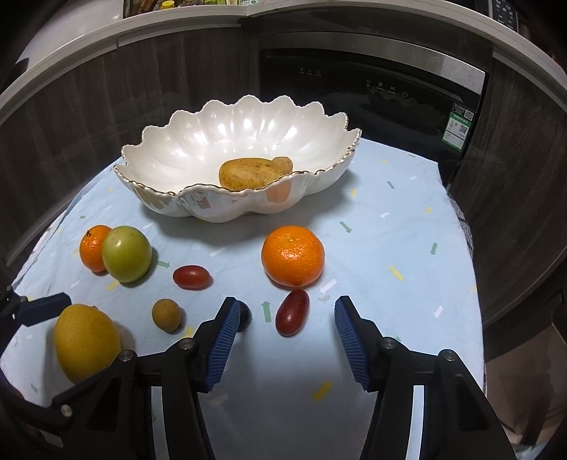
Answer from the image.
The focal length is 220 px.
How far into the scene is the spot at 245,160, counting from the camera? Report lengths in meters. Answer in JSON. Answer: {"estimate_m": 0.202}
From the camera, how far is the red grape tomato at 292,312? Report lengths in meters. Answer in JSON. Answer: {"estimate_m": 0.131}
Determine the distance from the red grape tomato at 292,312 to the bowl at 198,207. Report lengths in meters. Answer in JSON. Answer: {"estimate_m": 0.096}
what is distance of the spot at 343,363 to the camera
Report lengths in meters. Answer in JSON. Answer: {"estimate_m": 0.120}
